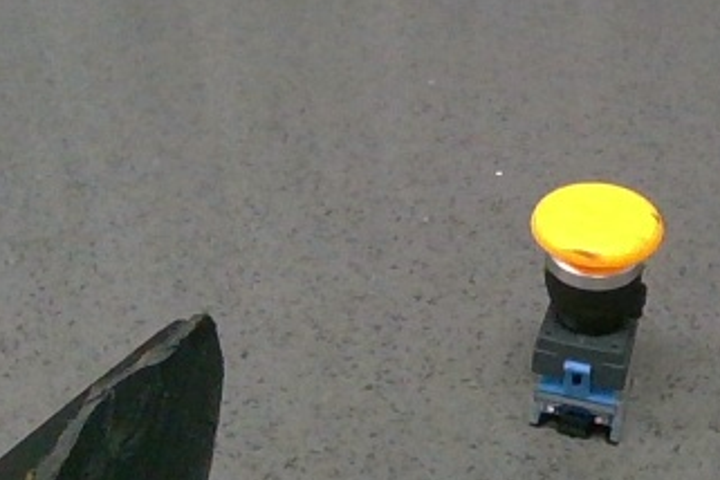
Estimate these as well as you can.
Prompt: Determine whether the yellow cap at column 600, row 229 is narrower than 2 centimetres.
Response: No.

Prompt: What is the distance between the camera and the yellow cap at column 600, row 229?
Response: 0.261 metres.

